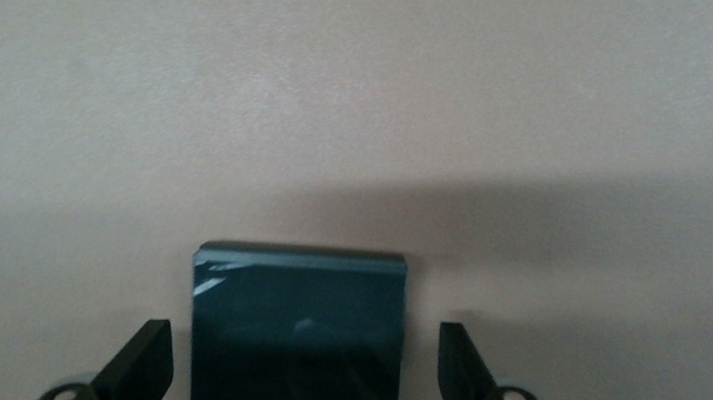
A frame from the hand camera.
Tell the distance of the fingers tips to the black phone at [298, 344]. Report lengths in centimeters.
~1.4 centimeters

